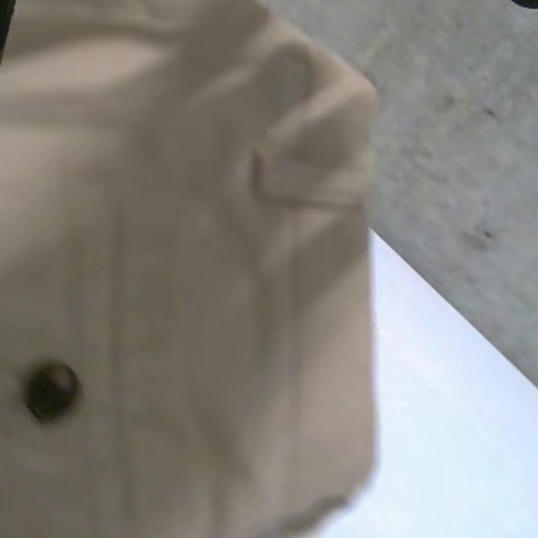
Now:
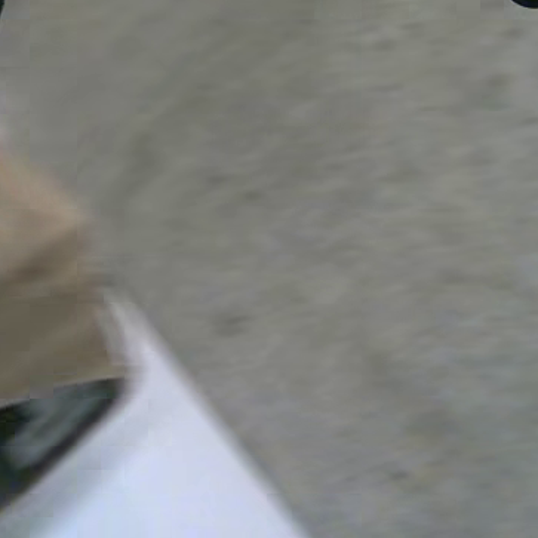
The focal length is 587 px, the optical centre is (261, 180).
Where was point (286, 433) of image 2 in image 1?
out of view
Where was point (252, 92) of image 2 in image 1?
[474, 7]
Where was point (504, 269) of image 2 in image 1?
out of view
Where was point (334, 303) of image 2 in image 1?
out of view
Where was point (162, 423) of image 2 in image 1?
[432, 335]
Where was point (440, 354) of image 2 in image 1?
out of view
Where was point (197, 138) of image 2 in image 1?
[422, 64]
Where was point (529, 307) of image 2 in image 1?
out of view
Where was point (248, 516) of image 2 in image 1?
[531, 418]
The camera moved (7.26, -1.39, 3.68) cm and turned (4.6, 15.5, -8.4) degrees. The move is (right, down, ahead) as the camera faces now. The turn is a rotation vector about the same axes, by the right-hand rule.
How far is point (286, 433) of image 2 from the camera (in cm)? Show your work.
Same point in image 1: out of view, so can't triangulate
Depth ≈ 54.6 cm
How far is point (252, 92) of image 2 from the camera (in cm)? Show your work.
Same point in image 1: (474, 7)
Lens distortion: small
With the camera's turn undone = (474, 7) rotated by (-4.6, -15.5, 8.4) degrees = (322, 85)
Disparity in x = 322 − 252 = 70 px
Pixels from centre = 322 − 261 = 61 px
Depth = (focal length × move right − pixels from centre × move ahead) ÷ disparity = (587 × 7.26 − 61 × 3.68) ÷ 70 = (4261.62 − 224.48) ÷ 70 = 4037.14 ÷ 70 = 57.7 cm
